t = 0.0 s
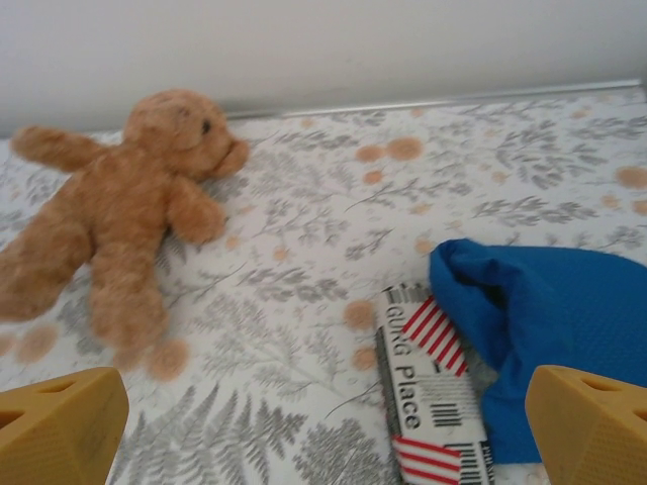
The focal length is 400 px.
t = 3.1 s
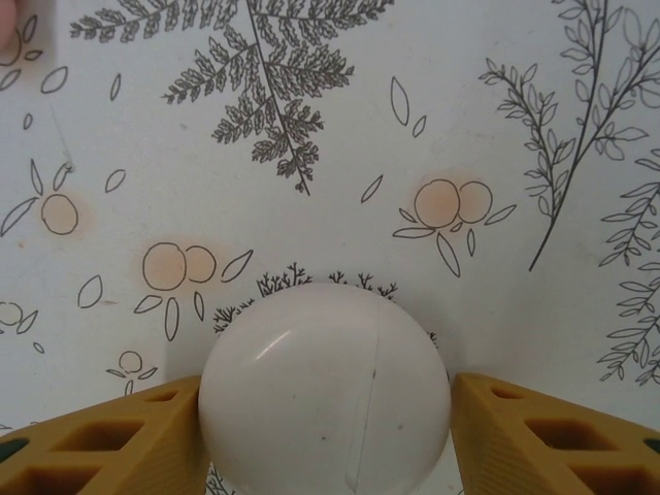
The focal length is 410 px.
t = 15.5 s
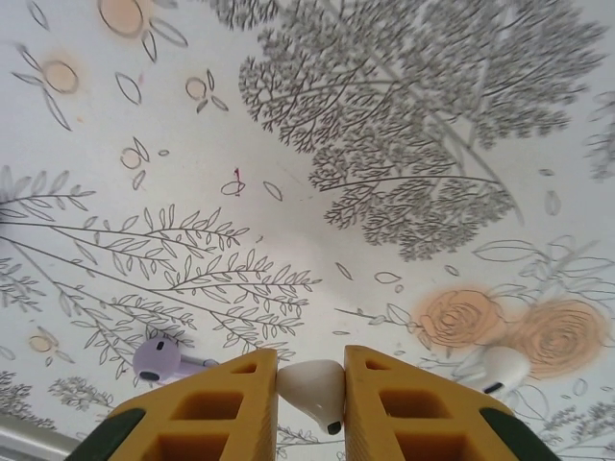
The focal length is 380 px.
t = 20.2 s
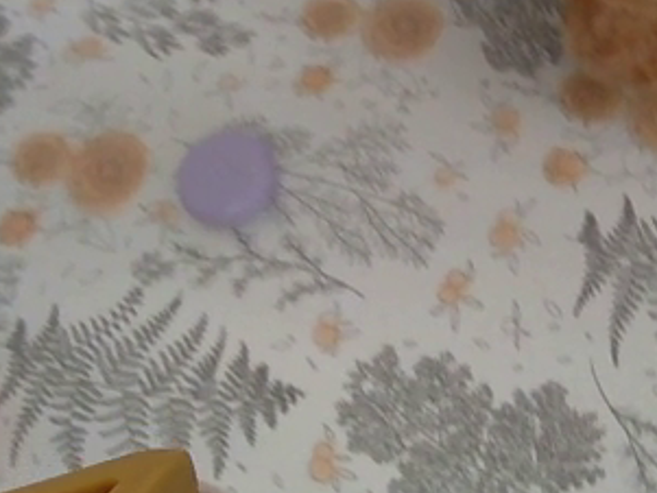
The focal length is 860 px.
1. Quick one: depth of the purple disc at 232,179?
I'd estimate 0.429m.
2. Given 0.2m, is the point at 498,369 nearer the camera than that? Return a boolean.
False
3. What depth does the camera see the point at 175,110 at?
Its depth is about 0.474m.
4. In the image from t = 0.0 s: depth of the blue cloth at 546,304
Looks like 0.267m.
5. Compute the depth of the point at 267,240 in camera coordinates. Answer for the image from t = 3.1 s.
Maybe 0.087m.
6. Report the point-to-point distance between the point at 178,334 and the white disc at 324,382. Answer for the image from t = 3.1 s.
About 0.039m.
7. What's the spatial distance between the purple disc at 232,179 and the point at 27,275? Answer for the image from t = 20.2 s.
Roughly 0.125m in a straight line.
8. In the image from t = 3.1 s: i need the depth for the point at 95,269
It's 0.088m away.
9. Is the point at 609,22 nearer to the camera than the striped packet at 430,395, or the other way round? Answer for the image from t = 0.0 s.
The striped packet at 430,395, it seems.
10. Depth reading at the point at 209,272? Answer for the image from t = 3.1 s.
0.088m from the camera.
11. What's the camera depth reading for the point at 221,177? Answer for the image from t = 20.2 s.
The point at 221,177 sits about 0.431m away.
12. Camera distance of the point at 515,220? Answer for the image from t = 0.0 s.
That's 0.375m.
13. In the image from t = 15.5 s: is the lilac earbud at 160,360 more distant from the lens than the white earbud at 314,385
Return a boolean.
True
